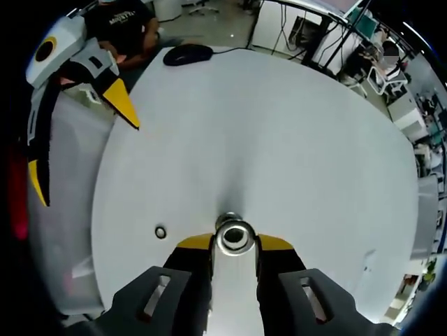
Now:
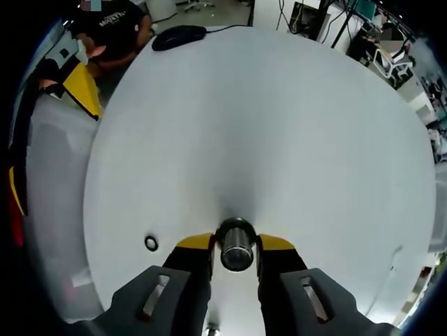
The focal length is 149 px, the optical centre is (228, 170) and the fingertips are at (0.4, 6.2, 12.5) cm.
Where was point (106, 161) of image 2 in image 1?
[119, 162]
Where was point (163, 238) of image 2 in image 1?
[169, 229]
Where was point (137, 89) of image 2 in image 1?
[149, 102]
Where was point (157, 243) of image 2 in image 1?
[166, 232]
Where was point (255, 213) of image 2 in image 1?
[248, 213]
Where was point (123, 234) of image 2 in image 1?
[133, 226]
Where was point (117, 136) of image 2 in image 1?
[130, 141]
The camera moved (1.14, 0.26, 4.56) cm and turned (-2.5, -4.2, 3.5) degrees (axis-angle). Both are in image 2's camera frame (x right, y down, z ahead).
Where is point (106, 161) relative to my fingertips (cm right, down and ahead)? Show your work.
Match in image 1: (119, 162)
Lens distortion: too large to triangulate
Depth ≈ 15.8 cm
Right of the camera ≈ -17.4 cm
Down from the camera ≈ -1.3 cm
Offset = (right, down, depth) − fingertips = (-17.4, -1.3, 15.8) − (0.4, 6.2, 12.5) = (-17.8, -7.5, 3.3) cm
Is that point where the fingertips would close? no
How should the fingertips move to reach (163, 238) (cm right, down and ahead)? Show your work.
Match in image 1: (169, 229)
Lens distortion: too large to triangulate
Depth ≈ 13.7 cm
Right of the camera ≈ -7.1 cm
Down from the camera ≈ 7.3 cm
Offset = (right, down, depth) − fingertips = (-7.1, 7.3, 13.7) − (0.4, 6.2, 12.5) = (-7.5, 1.1, 1.2) cm
Is that point where the fingertips would close? no
